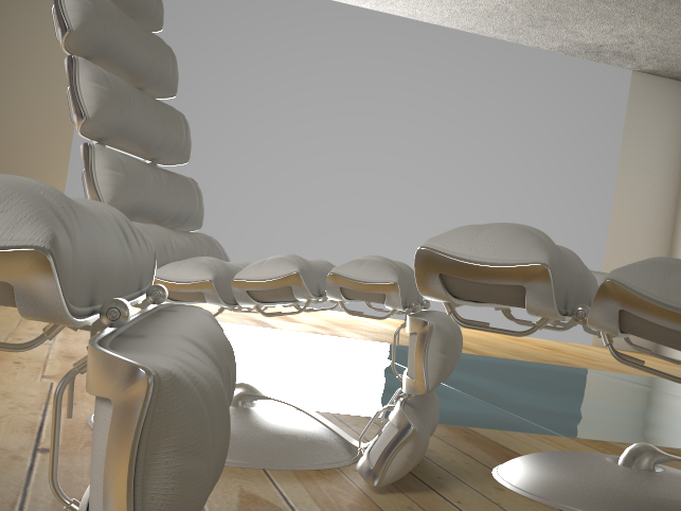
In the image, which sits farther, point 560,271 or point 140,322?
point 560,271

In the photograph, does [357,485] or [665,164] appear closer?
[357,485]

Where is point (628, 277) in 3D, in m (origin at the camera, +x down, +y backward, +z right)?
(0.02, -0.80, 0.25)

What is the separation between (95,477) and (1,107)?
22.5 ft

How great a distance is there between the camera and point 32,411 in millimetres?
1832

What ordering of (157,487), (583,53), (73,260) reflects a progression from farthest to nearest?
(583,53), (73,260), (157,487)

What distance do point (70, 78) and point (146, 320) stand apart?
3.31ft

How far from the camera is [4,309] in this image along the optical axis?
3764 millimetres

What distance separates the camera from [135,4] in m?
2.06

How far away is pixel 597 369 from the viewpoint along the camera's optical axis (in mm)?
5345

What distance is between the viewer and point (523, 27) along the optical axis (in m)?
7.41

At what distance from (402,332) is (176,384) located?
5613mm

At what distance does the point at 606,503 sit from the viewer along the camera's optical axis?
1.64 meters

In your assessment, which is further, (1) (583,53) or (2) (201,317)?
(1) (583,53)

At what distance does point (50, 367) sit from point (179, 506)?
6.62 feet

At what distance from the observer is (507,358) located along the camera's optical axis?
5.12 metres

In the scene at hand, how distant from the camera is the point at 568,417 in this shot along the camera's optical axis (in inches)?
117

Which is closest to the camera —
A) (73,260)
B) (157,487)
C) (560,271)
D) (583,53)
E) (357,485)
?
(157,487)

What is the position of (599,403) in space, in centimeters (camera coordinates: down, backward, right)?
(56, -352, 98)

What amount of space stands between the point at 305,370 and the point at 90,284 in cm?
258

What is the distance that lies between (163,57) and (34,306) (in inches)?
63.3

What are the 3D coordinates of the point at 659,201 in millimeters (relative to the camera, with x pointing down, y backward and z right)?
(-477, -8342, 2849)

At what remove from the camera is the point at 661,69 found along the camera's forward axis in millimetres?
8053
